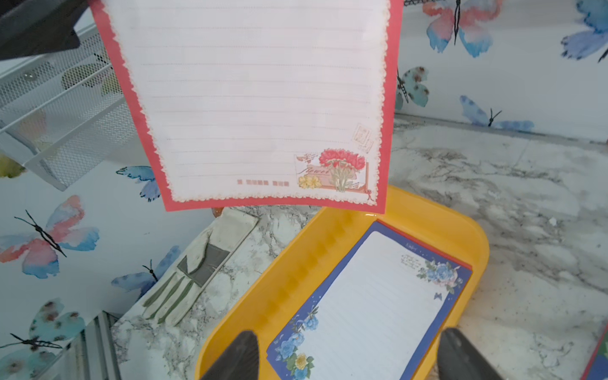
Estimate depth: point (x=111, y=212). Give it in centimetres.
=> Its depth is about 64.9 cm.
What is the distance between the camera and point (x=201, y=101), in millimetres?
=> Point (x=201, y=101) sits about 177 mm away.
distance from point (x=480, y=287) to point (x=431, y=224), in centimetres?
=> It's about 9.6 cm.
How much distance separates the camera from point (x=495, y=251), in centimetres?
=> The depth is 35.8 cm.
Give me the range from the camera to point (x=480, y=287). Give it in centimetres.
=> That's 34.1 cm.
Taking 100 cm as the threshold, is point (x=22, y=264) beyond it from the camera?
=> no
